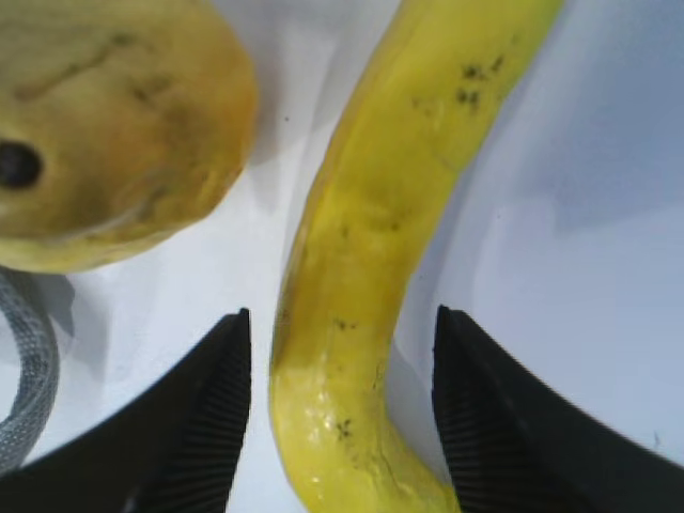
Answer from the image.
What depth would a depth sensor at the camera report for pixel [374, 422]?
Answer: 150mm or so.
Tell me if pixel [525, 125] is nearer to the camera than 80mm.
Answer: no
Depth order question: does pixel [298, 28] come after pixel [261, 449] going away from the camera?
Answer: no
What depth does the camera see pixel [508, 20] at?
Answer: About 114mm.
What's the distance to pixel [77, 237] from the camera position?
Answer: The camera is 87mm from pixel [77, 237].
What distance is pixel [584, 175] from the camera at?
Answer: About 159mm.
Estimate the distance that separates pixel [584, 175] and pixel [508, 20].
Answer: Estimated: 65mm.
